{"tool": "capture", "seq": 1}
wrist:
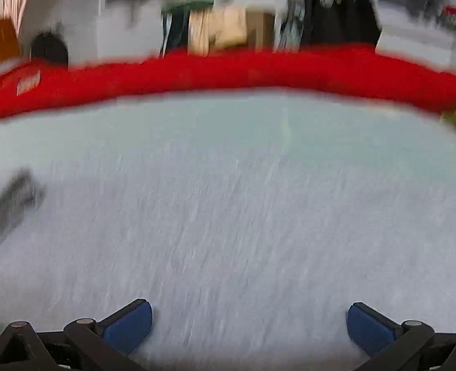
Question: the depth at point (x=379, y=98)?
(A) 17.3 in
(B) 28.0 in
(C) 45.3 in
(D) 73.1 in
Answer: (B)

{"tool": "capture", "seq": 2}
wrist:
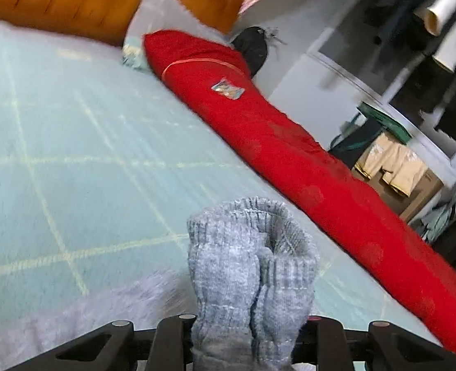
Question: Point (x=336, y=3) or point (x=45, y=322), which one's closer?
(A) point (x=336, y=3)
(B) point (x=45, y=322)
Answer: (B)

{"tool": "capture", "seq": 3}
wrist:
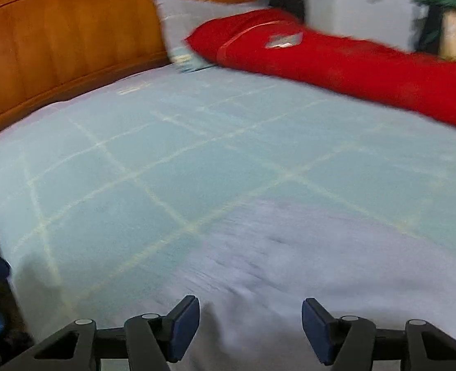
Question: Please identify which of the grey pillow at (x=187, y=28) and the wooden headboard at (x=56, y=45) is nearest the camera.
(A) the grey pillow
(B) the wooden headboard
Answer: (B)

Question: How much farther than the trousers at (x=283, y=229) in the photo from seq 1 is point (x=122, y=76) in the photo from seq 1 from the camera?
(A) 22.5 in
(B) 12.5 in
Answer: (A)

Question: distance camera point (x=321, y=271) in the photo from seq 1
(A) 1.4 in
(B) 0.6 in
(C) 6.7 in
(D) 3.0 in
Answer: (C)

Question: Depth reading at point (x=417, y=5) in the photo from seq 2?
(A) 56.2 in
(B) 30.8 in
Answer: (A)

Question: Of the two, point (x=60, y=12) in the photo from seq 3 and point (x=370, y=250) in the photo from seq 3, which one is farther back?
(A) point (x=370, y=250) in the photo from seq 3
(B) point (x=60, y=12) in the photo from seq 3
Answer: (B)

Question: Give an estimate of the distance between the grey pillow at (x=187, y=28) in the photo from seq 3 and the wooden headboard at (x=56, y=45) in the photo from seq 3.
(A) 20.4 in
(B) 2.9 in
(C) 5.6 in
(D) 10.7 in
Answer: (A)

